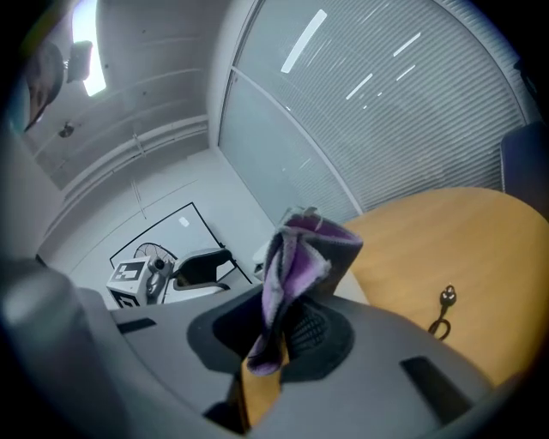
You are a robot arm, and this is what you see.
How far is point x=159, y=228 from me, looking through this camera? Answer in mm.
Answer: Point x=159, y=228 lies at roughly 1131 mm from the camera.
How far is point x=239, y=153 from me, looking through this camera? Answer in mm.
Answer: Point x=239, y=153 lies at roughly 1420 mm from the camera.
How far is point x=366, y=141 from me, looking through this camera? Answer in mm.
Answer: Point x=366, y=141 lies at roughly 542 mm from the camera.
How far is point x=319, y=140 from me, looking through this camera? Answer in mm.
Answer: Point x=319, y=140 lies at roughly 730 mm from the camera.
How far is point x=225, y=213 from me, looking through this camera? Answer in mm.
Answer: Point x=225, y=213 lies at roughly 1656 mm from the camera.
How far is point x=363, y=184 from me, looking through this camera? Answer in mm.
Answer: Point x=363, y=184 lies at roughly 682 mm from the camera.
